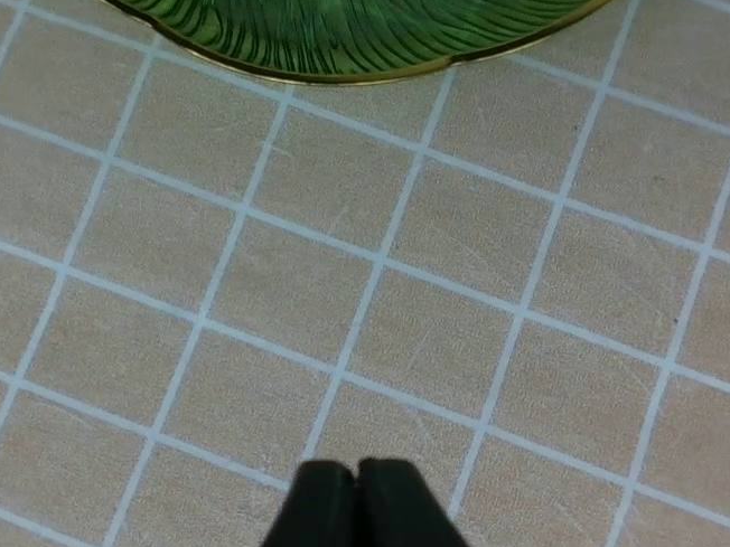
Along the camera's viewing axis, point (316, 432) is three hundred thirty-one millimetres out.
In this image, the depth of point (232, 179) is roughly three hundred forty-four millimetres.
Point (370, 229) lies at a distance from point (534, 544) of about one hundred fourteen millimetres.
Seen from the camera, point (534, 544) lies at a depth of three hundred twenty-five millimetres.
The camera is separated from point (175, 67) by three hundred fifty millimetres.
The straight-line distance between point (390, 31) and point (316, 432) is one hundred thirty-six millimetres.
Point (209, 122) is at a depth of three hundred forty-seven millimetres.
